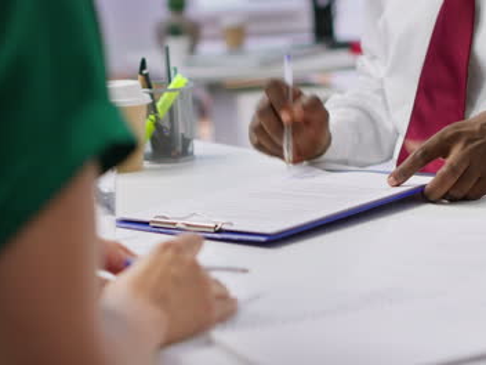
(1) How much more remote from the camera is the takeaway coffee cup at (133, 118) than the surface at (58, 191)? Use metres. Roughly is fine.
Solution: 0.7
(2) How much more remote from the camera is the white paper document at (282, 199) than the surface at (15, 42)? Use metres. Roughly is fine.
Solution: 0.5
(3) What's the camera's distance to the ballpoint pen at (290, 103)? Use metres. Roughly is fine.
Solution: 1.6
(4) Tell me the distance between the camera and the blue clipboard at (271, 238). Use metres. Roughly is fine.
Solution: 1.2
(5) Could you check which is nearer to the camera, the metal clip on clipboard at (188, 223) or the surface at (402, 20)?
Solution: metal clip on clipboard at (188, 223)
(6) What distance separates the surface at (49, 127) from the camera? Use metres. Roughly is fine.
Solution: 0.8
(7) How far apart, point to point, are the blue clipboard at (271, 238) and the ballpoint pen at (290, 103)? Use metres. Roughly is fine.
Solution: 0.4
